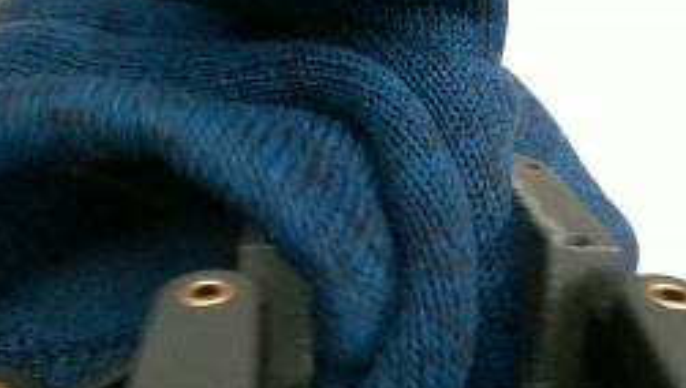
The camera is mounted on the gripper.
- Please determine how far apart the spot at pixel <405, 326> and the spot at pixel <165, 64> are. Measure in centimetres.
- That's roughly 5.5 centimetres.
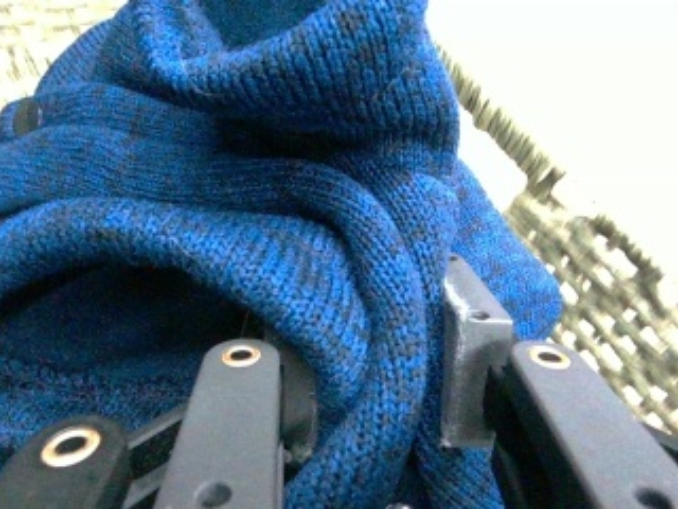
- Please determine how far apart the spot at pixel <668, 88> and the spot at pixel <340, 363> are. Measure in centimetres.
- That's roughly 50.8 centimetres.
